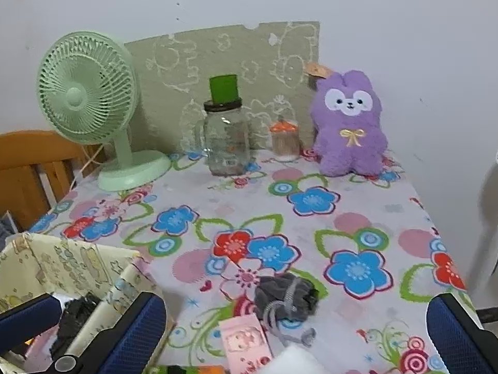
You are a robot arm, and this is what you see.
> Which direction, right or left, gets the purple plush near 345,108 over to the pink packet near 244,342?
left
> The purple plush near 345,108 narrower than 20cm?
Yes.
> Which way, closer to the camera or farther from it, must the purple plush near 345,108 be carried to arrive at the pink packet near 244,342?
closer
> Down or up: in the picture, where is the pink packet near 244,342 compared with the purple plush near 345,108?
down
